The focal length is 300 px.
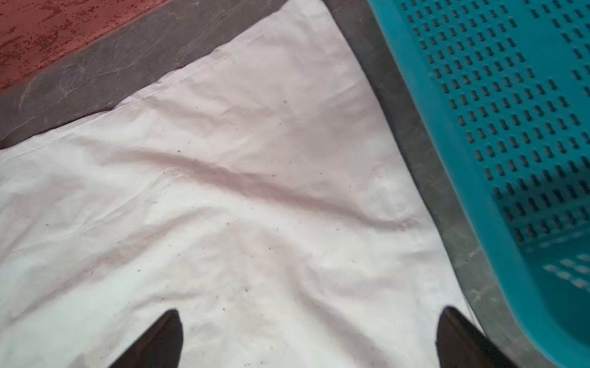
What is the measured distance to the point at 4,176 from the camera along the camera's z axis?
397mm

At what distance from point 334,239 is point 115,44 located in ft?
1.207

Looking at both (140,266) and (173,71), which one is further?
(173,71)

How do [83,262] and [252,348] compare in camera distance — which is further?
[83,262]

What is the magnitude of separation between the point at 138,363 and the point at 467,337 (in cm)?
8.3

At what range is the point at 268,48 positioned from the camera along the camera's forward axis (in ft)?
1.038

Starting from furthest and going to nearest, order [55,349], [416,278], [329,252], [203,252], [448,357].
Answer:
[55,349] > [203,252] > [329,252] > [416,278] > [448,357]

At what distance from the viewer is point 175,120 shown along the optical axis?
1.097 feet

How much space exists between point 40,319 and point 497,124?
1.534 feet

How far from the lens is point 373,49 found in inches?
11.05

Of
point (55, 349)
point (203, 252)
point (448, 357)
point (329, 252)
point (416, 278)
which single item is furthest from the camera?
point (55, 349)

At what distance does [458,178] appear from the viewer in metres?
0.142

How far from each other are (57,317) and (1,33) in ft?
1.121

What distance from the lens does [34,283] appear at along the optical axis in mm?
344

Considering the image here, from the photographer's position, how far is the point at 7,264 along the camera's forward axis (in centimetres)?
36.1

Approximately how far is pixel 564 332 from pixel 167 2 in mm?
469

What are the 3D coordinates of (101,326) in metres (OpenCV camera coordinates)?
(-0.185, 0.127, 0.308)

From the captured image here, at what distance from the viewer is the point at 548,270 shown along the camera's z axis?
19.6cm

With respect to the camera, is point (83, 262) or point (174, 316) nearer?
point (174, 316)

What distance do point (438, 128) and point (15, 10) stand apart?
49.5 centimetres

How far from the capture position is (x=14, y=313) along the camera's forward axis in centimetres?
34.4

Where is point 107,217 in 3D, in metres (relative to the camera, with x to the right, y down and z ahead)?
(-0.200, 0.032, 0.334)

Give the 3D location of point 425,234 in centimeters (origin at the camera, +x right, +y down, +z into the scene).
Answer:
(10.3, 3.6, 23.7)
